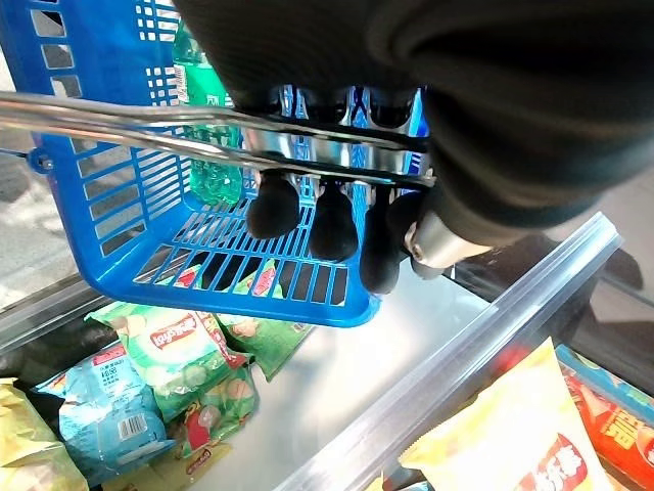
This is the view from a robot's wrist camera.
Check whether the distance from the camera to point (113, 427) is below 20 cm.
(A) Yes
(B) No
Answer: B
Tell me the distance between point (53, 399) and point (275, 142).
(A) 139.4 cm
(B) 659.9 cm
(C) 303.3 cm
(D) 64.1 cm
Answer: D
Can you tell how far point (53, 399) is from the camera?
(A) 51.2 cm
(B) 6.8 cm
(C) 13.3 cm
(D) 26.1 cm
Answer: A
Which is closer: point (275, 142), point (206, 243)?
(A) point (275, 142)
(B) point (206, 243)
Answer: A
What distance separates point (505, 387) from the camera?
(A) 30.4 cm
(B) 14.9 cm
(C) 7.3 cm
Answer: A
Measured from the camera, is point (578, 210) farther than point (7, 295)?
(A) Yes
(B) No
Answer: B
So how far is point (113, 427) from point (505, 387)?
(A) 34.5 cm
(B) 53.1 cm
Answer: B
